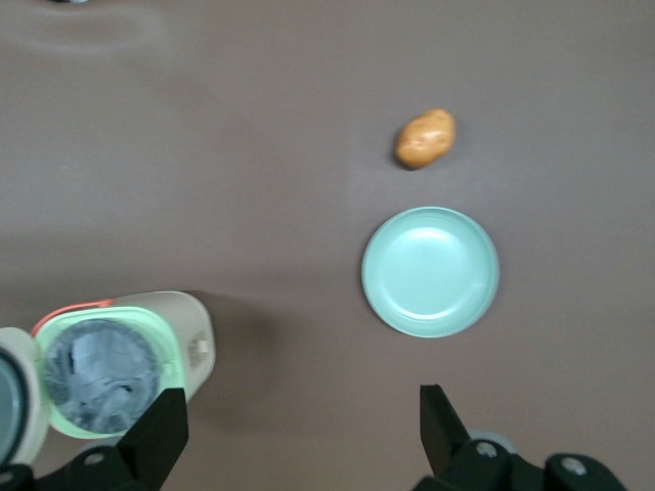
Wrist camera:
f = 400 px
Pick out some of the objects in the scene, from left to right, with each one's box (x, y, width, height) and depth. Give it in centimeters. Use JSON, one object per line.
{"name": "gray cloth", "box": [44, 319, 116, 115], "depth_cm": 46.0}
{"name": "light blue plate", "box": [362, 207, 137, 131], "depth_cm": 60.7}
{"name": "brown potato", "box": [396, 108, 60, 61], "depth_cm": 54.8}

